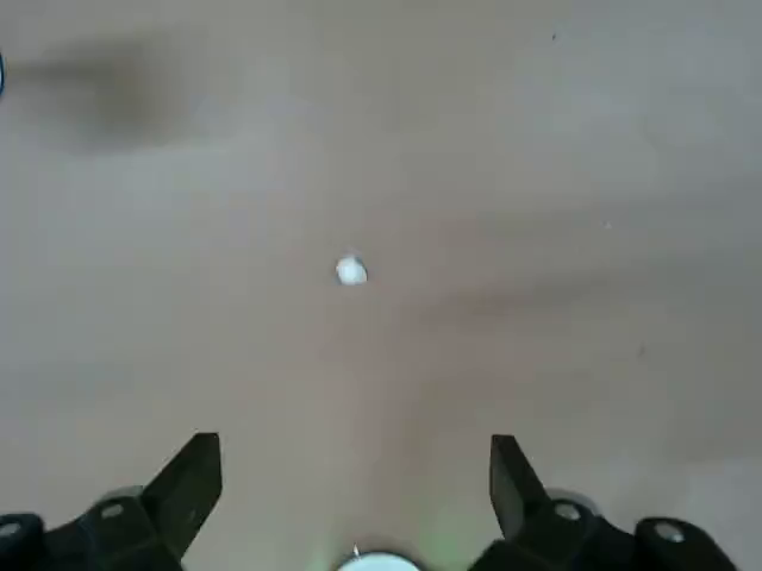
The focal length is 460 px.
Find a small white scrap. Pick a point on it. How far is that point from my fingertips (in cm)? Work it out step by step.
Where the fingertips would meet: at (358, 442), depth: about 15.6 cm
Small white scrap: at (350, 268), depth: about 55.2 cm
Forward = object depth - fingertip depth = 55.2 - 15.6 = 39.6 cm
Right of the fingertips: about -3.0 cm
Down from the fingertips: about -7.9 cm
Distance = sqrt(forward^2 + right^2 + down^2) = sqrt(39.6^2 + (-3.0)^2 + (-7.9)^2) = 40.5 cm
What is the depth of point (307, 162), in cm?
52.7
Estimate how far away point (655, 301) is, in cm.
57.2
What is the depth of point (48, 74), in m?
0.502
